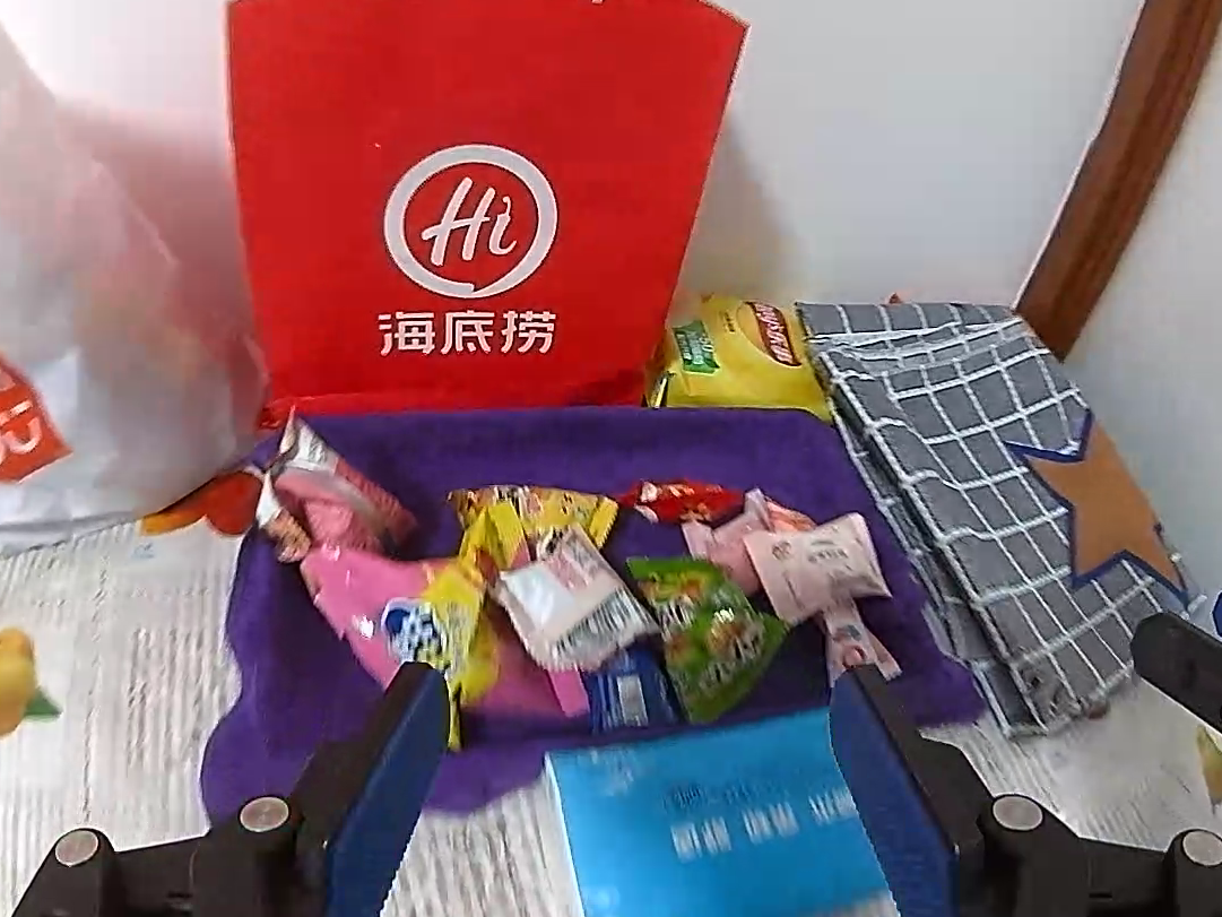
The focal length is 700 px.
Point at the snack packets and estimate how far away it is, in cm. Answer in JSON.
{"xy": [606, 597], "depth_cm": 31.4}
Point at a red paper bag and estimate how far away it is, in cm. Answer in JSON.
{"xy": [473, 197], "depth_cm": 29.7}
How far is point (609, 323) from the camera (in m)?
0.373
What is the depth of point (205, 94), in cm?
29.6
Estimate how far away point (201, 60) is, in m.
0.280
